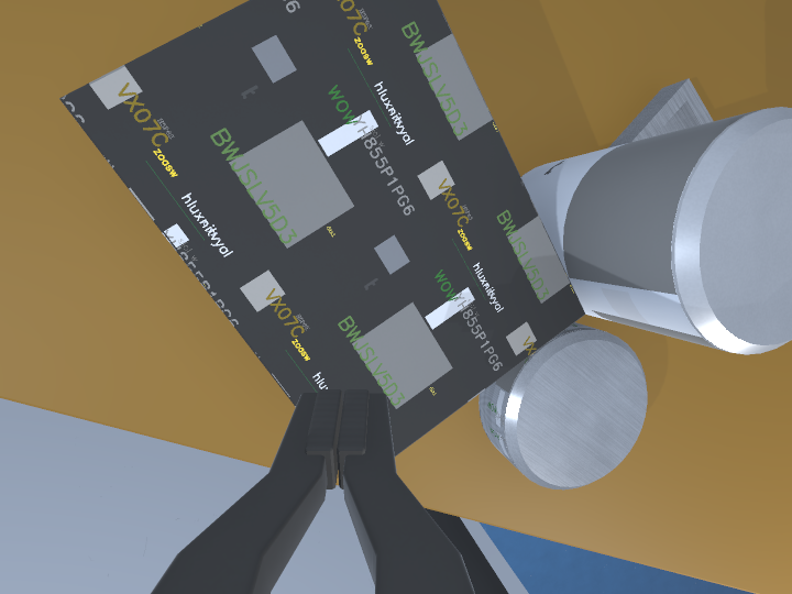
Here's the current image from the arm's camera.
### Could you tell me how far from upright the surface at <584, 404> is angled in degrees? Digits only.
90

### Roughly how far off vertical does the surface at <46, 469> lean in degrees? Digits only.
0

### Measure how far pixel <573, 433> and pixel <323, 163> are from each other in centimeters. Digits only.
17.4

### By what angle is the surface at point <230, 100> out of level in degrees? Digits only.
0

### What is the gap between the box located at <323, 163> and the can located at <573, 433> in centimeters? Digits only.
2.0

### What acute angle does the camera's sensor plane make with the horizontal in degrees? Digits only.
18

